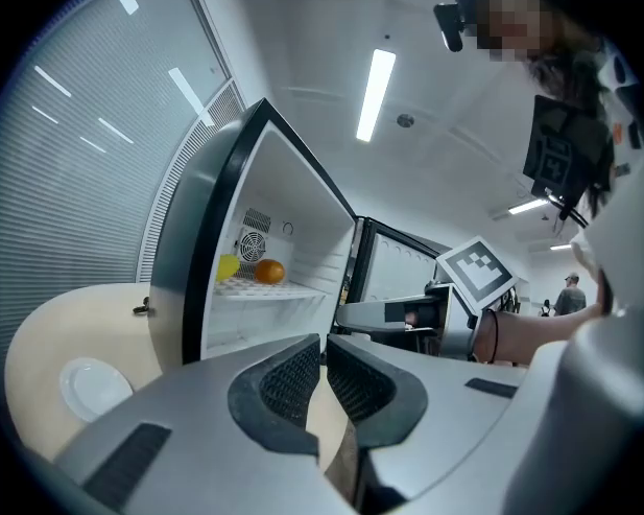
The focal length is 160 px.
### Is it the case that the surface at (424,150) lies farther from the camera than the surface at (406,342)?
yes

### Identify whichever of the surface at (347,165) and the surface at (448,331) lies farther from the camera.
It would be the surface at (347,165).

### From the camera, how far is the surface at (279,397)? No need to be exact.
Its depth is about 6 centimetres.

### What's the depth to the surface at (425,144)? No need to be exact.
Roughly 205 centimetres.

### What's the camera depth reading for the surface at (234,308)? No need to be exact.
Estimated at 38 centimetres.

